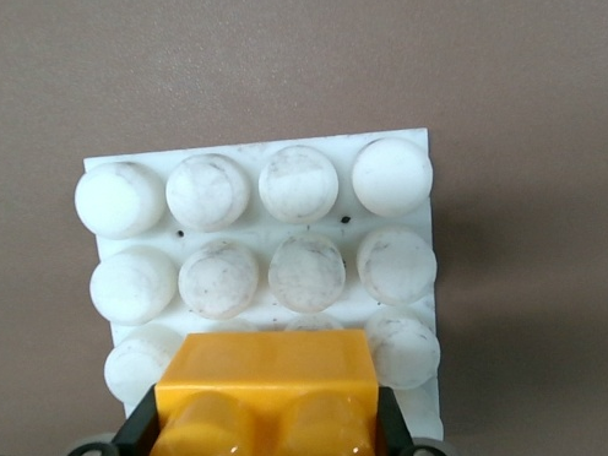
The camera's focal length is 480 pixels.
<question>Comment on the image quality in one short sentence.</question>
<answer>The image is slightly soft and grainy, with dim, uneven lighting.</answer>
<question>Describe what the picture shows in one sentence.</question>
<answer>A gripper holds a shiny orange-yellow toy block with round studs over a scuffed white studded base plate on a plain brown surface.</answer>
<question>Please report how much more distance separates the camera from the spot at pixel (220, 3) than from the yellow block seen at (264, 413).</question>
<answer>How much farther the spot at pixel (220, 3) is than the yellow block seen at (264, 413) from the camera: 1.6 inches.</answer>
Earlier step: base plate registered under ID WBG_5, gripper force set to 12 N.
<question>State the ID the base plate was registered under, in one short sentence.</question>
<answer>The base plate was registered under ID WBG_5.</answer>
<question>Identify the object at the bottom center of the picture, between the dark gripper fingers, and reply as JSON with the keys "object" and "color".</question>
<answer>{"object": "toy building block", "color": "orange-yellow"}</answer>
